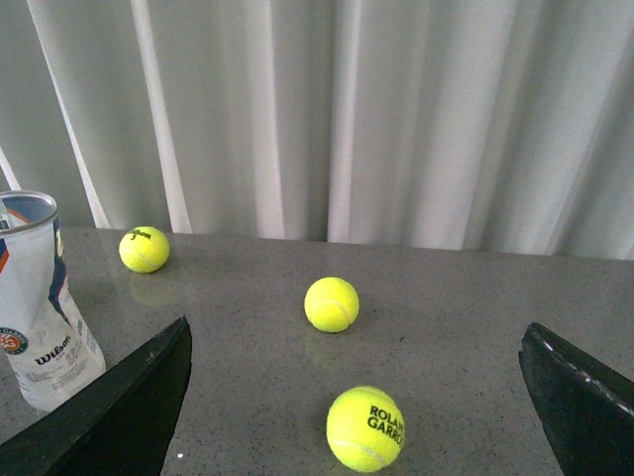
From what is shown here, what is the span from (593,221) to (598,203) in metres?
0.034

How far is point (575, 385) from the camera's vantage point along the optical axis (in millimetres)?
80

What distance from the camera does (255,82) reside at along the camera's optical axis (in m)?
0.564

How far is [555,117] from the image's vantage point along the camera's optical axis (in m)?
0.573

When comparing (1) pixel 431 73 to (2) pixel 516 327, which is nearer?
(2) pixel 516 327

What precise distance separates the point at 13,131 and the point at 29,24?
0.561ft

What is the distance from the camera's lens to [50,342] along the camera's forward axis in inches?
12.94

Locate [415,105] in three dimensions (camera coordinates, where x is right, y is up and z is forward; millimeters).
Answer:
(147, 206, 591)

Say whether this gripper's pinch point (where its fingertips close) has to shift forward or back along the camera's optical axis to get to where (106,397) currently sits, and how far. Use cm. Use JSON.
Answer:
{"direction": "back", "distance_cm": 3.1}

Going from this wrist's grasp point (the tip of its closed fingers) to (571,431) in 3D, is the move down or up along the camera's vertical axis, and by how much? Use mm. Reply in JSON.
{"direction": "down", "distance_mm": 17}

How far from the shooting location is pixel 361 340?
487 mm

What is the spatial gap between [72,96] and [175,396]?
0.640 meters

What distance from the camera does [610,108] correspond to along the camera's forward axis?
561 mm

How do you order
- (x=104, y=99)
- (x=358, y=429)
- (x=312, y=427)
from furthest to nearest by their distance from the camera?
(x=104, y=99) > (x=312, y=427) > (x=358, y=429)

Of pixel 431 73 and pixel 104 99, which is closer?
pixel 431 73

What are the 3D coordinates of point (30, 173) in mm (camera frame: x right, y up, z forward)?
(-494, 120, 671)

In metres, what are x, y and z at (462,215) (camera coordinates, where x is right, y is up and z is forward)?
(0.241, 0.045, 0.656)

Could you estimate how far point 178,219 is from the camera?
69.7cm

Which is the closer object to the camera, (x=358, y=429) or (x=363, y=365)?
(x=358, y=429)

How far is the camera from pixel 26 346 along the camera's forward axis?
31.4 centimetres

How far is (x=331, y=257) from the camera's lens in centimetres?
66.1

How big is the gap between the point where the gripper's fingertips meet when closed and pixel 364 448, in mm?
258

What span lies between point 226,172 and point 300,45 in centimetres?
24.1

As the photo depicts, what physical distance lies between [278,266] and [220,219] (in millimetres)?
163

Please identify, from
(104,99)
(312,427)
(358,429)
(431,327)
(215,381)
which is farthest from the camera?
(104,99)

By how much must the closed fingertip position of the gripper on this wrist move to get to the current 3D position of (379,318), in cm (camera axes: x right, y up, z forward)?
(7.5, -7.8, 42.3)

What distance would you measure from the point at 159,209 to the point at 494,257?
600 millimetres
